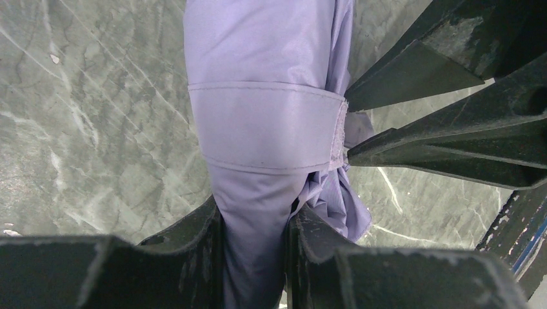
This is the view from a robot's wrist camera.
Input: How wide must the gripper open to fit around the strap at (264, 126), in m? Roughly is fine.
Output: 0.03 metres
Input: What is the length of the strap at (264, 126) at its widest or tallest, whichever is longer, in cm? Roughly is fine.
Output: 6 centimetres
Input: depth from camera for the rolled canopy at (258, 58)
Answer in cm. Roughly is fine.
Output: 9 centimetres
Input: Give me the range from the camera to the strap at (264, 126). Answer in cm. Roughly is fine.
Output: 9 centimetres
